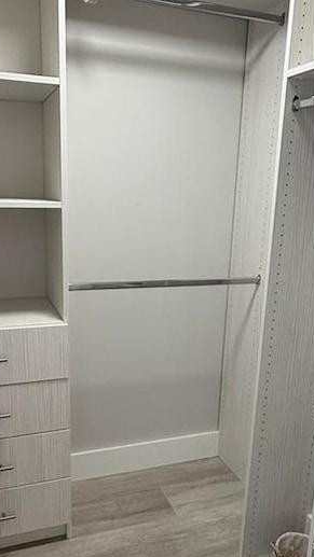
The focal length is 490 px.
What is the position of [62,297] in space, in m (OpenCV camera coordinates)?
(-0.37, 0.09, 1.89)

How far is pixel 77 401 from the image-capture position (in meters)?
2.37

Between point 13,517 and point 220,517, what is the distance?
928 mm

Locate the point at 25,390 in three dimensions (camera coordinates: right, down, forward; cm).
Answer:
(-50, 44, 184)

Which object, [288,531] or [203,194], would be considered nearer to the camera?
[288,531]

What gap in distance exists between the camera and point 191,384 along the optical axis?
8.50 ft

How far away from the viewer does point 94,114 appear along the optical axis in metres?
2.19

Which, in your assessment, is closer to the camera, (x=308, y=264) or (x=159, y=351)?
(x=308, y=264)

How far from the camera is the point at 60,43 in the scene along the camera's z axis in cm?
173

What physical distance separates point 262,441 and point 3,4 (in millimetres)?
1987

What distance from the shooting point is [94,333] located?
7.69 feet

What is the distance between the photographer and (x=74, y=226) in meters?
2.23

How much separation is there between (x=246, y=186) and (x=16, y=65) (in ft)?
3.71

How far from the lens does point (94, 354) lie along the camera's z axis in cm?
236

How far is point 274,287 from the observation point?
176 cm

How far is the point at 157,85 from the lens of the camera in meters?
2.26

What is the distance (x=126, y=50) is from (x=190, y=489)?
2070 mm

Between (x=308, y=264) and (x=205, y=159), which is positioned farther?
(x=205, y=159)

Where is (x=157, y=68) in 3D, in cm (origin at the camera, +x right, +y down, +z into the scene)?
(0, -91, 225)

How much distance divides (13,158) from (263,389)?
139cm

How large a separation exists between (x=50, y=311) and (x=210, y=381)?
1.06 metres
